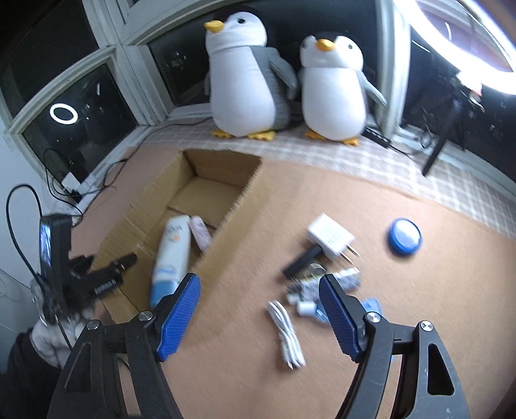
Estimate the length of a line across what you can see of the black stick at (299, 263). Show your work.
Real size ~ 5.2 cm
Opposite edges: (284, 276), (321, 247)
Apparent size = sqrt((321 - 284)**2 + (276 - 247)**2) = 47 px
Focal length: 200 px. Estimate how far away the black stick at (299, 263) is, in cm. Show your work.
Distance = focal length * real size / apparent size = 200 * 5.2 / 47 = 22.1 cm
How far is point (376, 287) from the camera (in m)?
0.189
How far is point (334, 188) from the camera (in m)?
0.276
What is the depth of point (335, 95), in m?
0.254
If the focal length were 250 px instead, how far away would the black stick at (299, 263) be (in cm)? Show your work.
Distance = focal length * real size / apparent size = 250 * 5.2 / 47 = 27.7 cm
